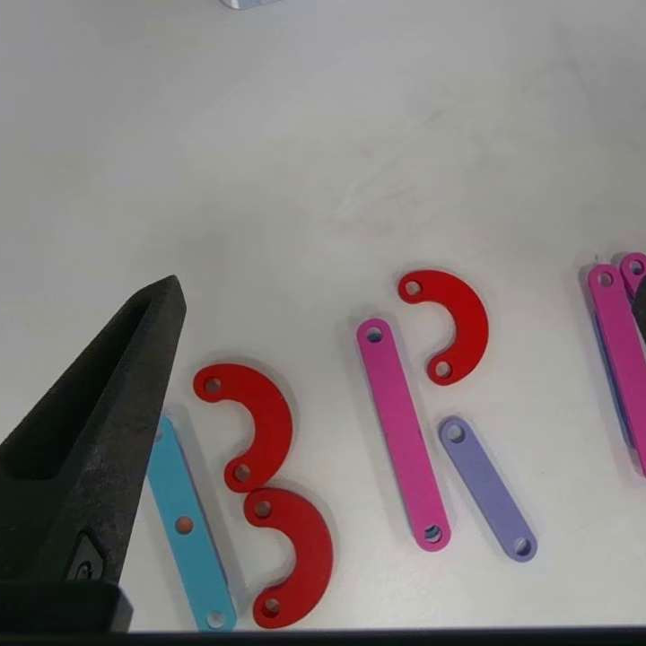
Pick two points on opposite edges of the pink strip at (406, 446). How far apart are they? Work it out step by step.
Physical span ~ 13.2 cm
Opposite edges: (369, 319), (436, 550)
Span in the image = sqrt((436 - 369)**2 + (550 - 319)**2) = 241 px
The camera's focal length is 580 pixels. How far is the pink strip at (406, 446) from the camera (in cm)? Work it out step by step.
Depth = focal length * physical span / span in the image = 580 * 13.2 / 241 = 31.8 cm
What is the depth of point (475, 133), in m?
0.366
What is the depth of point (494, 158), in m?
0.363
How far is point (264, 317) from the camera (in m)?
0.334
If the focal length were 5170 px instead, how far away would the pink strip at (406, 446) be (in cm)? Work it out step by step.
Depth = focal length * physical span / span in the image = 5170 * 13.2 / 241 = 283.2 cm
